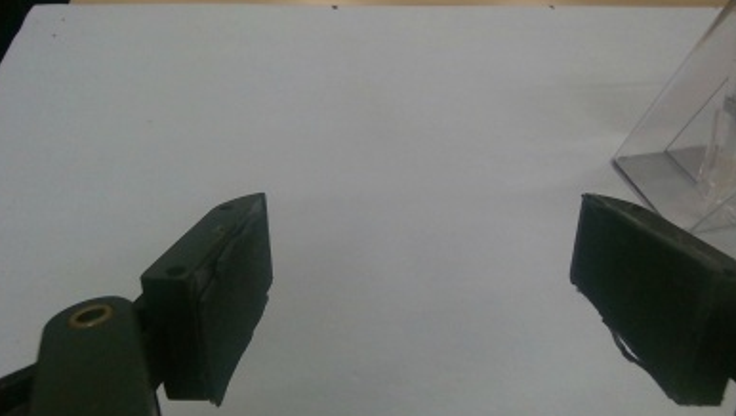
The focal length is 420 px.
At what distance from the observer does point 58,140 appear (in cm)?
20.8

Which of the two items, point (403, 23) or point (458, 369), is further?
point (403, 23)

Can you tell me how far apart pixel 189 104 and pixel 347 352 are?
6.57 inches

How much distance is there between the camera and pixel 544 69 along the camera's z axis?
303 millimetres

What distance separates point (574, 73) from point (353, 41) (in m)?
0.166

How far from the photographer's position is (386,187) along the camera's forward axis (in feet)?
0.688

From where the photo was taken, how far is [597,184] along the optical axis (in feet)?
0.749

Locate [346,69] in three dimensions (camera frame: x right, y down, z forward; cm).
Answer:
(-1.4, -9.1, 27.5)

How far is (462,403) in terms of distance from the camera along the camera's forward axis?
14.6 centimetres

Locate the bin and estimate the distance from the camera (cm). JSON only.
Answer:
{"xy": [710, 163], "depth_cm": 19.9}

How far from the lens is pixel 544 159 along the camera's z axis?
23.7 cm

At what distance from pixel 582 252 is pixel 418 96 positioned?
188 millimetres

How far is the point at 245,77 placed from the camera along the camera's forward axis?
25.8cm

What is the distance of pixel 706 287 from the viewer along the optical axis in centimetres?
6.5

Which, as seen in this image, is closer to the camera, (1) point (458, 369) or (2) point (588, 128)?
(1) point (458, 369)

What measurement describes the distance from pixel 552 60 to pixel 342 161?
0.202 m

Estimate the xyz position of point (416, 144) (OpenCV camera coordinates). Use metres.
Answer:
(0.028, -0.036, 0.234)

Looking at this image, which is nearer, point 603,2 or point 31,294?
point 31,294
